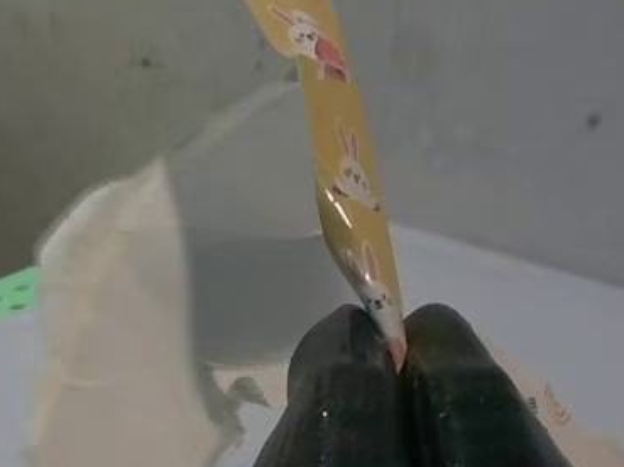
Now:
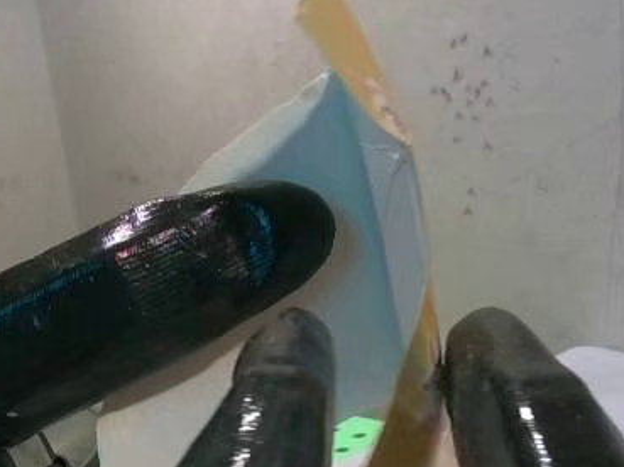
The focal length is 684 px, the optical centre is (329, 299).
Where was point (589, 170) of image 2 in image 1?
[365, 23]
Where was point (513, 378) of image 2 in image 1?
on the gripper
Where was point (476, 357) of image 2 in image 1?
on the gripper
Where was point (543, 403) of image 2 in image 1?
on the gripper
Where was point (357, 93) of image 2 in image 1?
moved
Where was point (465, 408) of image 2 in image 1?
on the gripper
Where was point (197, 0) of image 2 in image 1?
out of view
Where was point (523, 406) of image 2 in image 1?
on the gripper
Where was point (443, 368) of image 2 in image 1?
on the gripper
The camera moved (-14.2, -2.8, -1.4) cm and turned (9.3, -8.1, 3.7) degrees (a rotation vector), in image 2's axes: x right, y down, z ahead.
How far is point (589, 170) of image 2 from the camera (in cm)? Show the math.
Match in image 1: (365, 23)
Lens distortion: small
With the camera's turn undone = (365, 23) rotated by (-9.3, 8.1, -3.7) degrees = (445, 137)
Disparity in x = 445 − 589 = -144 px
Pixels from centre = 445 − 329 = 116 px
Depth = (focal length × move right − pixels from centre × move ahead) ÷ disparity = (684 × (-14.2) − 116 × (-1.4)) ÷ (-144) = (-9712.8 − (-162.4)) ÷ (-144) = -9550.4 ÷ (-144) = 66.3 cm
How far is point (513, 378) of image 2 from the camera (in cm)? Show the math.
Match in image 1: it moves with the camera, so can't triangulate
Depth ≈ 7.5 cm
